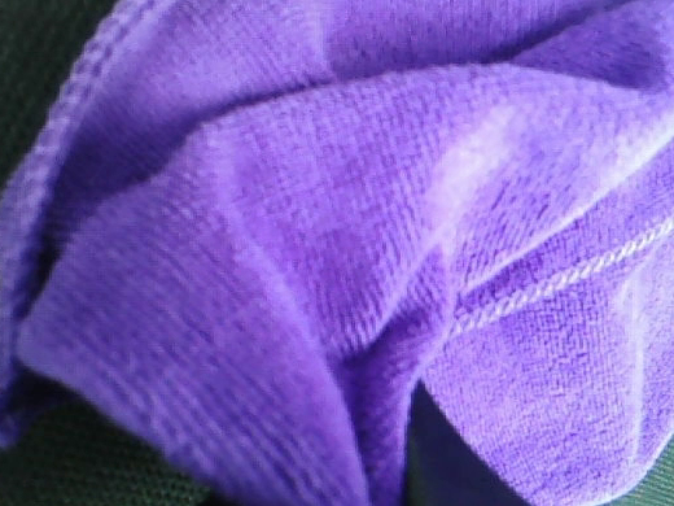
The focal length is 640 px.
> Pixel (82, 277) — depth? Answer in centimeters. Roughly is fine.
8 cm.
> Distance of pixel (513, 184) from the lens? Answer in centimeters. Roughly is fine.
11 cm.
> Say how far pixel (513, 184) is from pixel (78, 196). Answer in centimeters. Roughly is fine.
7 cm.
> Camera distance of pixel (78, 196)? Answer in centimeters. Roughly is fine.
9 cm.
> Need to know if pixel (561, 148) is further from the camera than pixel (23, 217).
Yes.
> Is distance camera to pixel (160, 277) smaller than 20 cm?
Yes.
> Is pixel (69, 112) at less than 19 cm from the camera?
Yes.
